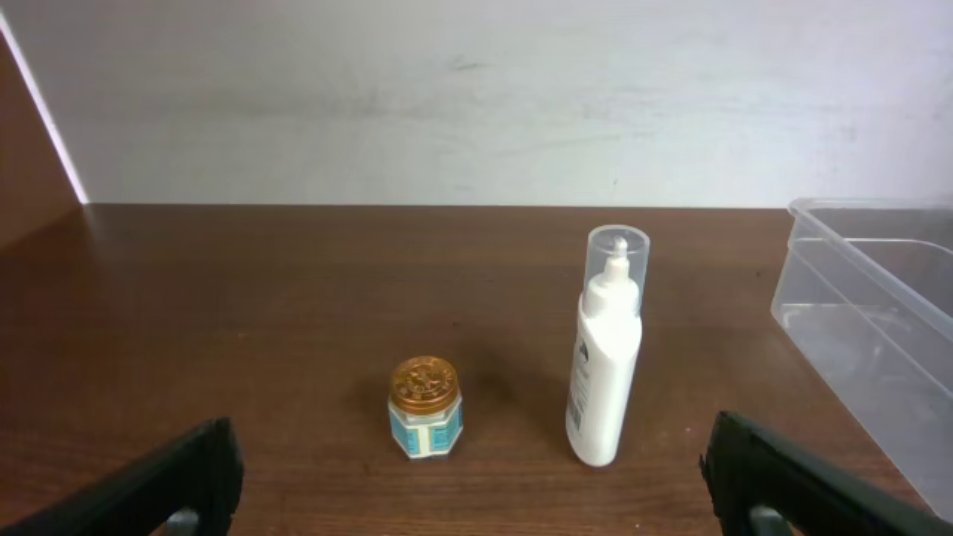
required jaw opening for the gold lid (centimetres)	3.8
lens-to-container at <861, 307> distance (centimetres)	31.1
